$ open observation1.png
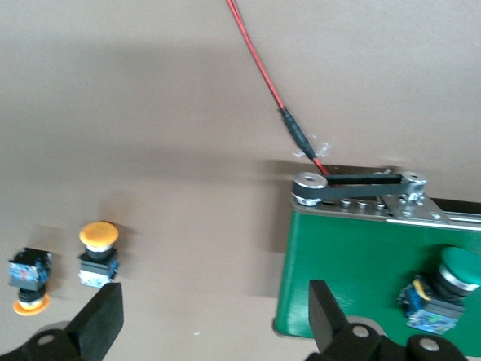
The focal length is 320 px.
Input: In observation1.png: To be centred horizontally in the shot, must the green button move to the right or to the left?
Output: left
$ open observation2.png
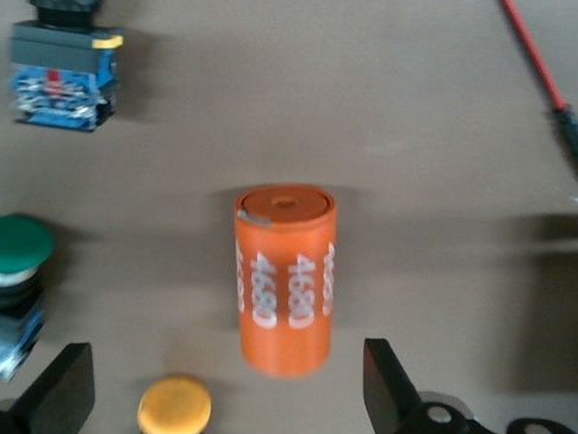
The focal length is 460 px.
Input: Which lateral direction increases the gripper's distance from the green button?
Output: right
